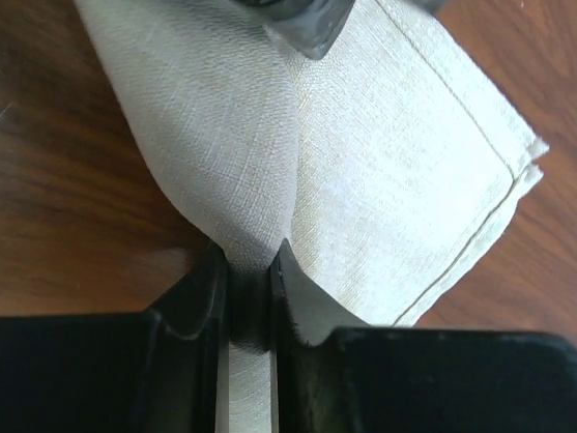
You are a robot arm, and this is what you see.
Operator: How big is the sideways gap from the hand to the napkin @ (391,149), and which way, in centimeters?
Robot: 5.8 centimeters right
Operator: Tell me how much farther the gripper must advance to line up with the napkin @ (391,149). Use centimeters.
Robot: 4.0 centimeters
